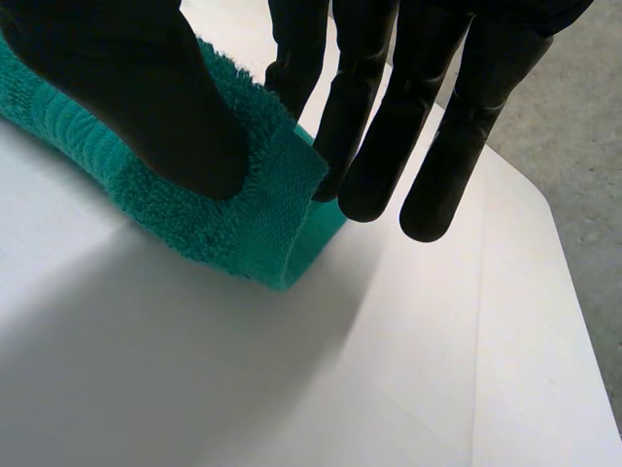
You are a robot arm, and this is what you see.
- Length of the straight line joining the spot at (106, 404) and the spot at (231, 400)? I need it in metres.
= 0.039
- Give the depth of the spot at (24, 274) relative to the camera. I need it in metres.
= 0.120
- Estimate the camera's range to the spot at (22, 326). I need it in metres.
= 0.113
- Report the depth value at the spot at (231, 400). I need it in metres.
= 0.132
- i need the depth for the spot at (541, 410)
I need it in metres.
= 0.227
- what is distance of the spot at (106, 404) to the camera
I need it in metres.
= 0.112
